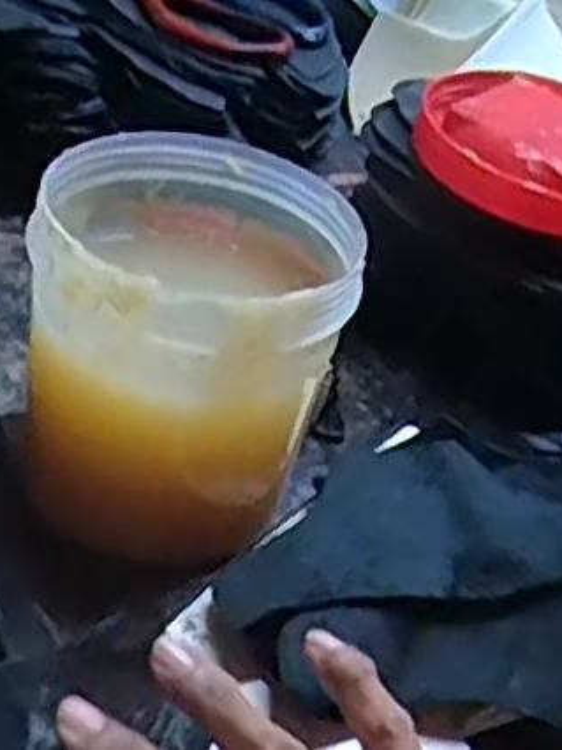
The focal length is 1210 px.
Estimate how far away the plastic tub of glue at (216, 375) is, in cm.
46.4
